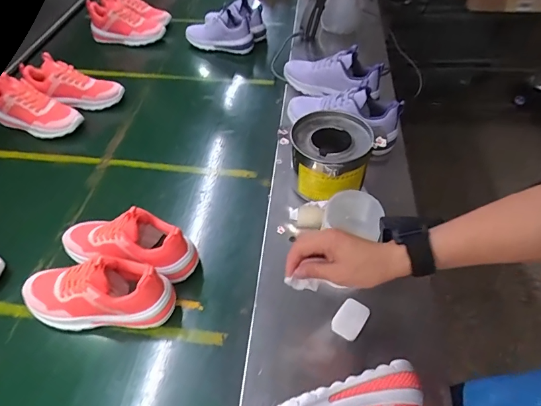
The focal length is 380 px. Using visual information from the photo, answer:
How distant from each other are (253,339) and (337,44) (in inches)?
36.43

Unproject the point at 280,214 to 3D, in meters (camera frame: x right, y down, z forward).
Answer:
(0.018, 0.022, 0.677)

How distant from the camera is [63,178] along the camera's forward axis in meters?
0.807

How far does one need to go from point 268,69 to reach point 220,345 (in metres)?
0.821

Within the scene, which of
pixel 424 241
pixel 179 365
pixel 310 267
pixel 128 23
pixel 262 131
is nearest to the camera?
pixel 424 241

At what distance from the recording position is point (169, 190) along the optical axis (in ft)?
2.551

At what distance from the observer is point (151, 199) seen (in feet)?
2.545

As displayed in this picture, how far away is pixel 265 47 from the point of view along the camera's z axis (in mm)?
1106

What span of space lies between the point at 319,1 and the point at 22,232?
926mm

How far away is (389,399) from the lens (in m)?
0.412

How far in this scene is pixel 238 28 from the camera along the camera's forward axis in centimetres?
107.4

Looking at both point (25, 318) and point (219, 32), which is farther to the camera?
point (219, 32)

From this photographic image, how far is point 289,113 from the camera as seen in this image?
82.7cm

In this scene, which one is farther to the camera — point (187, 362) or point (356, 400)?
point (187, 362)

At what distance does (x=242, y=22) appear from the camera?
3.502 feet

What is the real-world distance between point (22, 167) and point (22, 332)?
409mm

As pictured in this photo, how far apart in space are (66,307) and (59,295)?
2.5cm

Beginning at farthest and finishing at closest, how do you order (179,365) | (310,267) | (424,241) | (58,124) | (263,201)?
1. (58,124)
2. (263,201)
3. (179,365)
4. (310,267)
5. (424,241)

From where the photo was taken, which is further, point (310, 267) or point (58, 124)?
point (58, 124)

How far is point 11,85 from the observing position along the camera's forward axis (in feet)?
2.705

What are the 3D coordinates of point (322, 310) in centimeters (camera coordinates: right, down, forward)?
(8.4, 17.4, 61.2)

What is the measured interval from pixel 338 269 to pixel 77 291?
1.228 feet

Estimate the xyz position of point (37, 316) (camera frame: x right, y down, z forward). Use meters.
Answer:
(-0.355, 0.173, 0.567)
